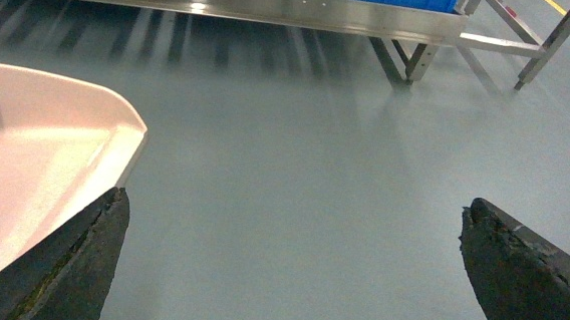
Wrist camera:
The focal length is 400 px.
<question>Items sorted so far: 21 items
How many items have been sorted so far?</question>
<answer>So far, 21 items have been sorted.</answer>
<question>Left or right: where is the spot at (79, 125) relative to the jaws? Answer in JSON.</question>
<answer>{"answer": "left"}</answer>
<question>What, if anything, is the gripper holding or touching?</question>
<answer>Nothing visible</answer>
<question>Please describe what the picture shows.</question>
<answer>Two dark, textured gripper fingers are seen above a smooth grey surface, with a pale curved object at the left and a metal frame and part of a blue object at the top.</answer>
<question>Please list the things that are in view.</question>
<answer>Two dark gripper fingers, a pale curved object, a grey surface, a metal frame, a blue object</answer>
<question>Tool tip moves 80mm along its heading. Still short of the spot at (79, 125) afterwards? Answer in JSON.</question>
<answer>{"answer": true}</answer>
